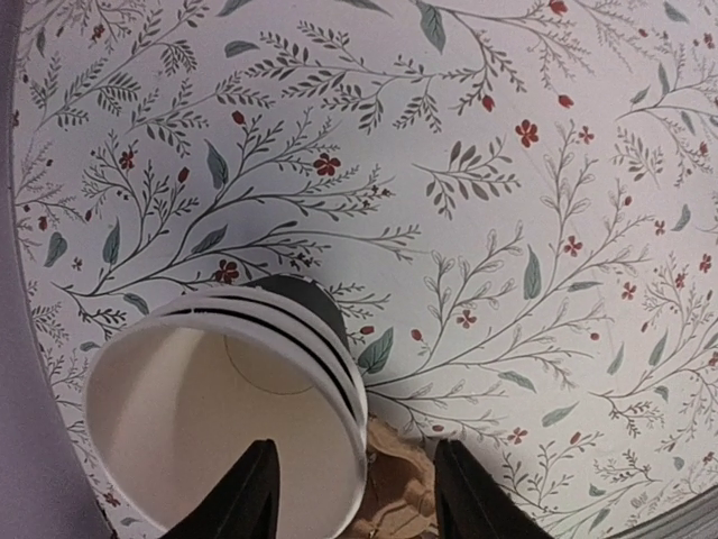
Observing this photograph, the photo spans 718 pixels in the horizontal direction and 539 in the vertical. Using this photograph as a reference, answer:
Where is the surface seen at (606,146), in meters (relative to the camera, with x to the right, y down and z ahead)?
(0.171, -0.080, 0.215)

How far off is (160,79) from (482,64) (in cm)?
21.1

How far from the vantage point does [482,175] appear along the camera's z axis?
22.0cm

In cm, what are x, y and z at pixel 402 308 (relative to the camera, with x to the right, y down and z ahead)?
(2.8, 2.7, 23.2)

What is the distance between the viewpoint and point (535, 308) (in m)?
0.231

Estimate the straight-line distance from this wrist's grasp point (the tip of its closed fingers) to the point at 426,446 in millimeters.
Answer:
177

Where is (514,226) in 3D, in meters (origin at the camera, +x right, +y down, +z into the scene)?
(0.099, -0.024, 0.224)

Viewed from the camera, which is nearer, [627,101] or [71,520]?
[627,101]

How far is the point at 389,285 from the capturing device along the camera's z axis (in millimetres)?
230

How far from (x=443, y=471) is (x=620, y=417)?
259 millimetres

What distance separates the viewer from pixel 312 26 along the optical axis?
209mm

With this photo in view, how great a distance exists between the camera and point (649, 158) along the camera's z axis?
0.215 meters

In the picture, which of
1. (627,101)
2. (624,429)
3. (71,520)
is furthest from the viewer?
(71,520)

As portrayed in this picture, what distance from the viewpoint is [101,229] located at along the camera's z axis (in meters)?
0.229

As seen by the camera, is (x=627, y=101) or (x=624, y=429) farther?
(x=624, y=429)

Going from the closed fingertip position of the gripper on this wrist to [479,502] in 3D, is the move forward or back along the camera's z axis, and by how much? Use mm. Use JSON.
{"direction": "back", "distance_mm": 32}

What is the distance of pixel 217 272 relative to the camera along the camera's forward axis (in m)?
0.231

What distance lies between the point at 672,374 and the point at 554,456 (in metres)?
0.125

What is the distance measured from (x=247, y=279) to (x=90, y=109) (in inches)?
6.94

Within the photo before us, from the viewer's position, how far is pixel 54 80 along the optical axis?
213 mm

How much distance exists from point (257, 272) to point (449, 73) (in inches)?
6.75

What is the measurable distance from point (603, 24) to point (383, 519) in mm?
376

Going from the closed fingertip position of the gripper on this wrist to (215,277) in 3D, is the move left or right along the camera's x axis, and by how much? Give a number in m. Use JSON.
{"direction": "left", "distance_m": 0.089}

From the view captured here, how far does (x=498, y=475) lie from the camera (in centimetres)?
24.9

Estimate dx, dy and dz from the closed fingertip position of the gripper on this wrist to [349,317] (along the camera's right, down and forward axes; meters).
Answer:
(-0.004, -0.019, 0.140)

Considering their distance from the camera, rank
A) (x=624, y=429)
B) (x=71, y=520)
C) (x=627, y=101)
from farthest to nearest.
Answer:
(x=71, y=520), (x=624, y=429), (x=627, y=101)

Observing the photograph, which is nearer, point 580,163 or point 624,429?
point 580,163
